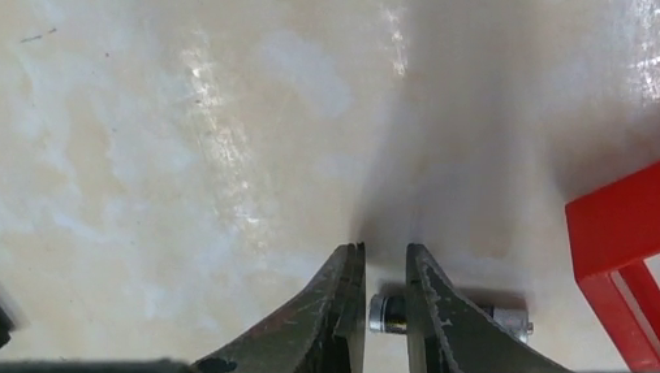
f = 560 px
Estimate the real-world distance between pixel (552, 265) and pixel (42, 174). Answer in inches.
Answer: 5.8 in
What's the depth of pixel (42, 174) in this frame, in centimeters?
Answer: 17.7 cm
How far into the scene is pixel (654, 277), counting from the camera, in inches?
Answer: 5.1 in
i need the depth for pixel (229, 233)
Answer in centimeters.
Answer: 16.5 cm
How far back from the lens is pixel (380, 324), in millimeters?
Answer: 154 mm
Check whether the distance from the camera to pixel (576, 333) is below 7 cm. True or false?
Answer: false
